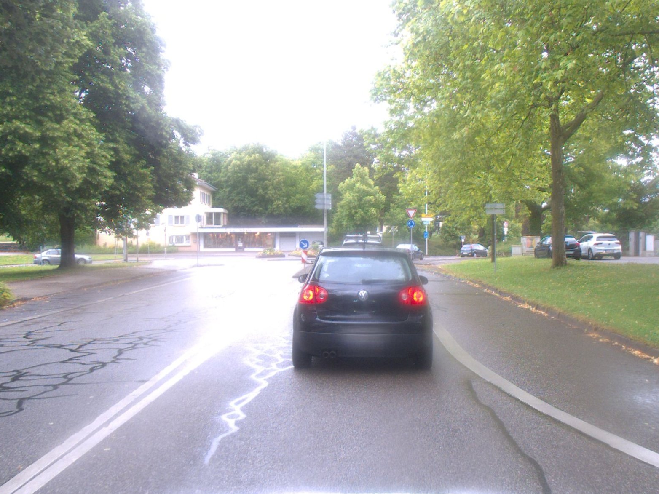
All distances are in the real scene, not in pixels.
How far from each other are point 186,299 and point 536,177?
85.9 ft

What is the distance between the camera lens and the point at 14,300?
1957cm

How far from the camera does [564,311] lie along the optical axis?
1481cm

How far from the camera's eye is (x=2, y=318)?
15.8 meters

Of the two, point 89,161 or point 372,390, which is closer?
point 372,390

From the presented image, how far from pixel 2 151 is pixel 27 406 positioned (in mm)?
22349

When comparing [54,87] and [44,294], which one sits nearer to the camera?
[44,294]

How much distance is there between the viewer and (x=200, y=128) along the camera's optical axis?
122 feet

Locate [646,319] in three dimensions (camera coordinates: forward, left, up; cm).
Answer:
(1196, -567, -124)

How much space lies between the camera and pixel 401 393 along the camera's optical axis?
7.30 m

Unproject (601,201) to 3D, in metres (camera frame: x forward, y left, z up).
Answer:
(51.38, -20.94, 3.35)

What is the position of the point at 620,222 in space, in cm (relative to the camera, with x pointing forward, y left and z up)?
(5545, -2414, 194)

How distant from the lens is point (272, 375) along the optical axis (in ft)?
25.9

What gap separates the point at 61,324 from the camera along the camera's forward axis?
1397 cm

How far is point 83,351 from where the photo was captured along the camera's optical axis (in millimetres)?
10131

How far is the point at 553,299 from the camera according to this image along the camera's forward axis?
16751 millimetres

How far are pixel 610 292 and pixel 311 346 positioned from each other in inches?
475

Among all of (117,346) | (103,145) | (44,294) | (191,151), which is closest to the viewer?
(117,346)

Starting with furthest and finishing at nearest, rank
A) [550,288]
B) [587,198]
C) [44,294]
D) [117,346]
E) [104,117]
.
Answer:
[587,198]
[104,117]
[44,294]
[550,288]
[117,346]

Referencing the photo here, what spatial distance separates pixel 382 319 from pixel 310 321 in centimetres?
83

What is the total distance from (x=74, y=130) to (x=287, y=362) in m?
22.6

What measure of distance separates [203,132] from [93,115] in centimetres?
787

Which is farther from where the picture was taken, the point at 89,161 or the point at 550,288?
the point at 89,161
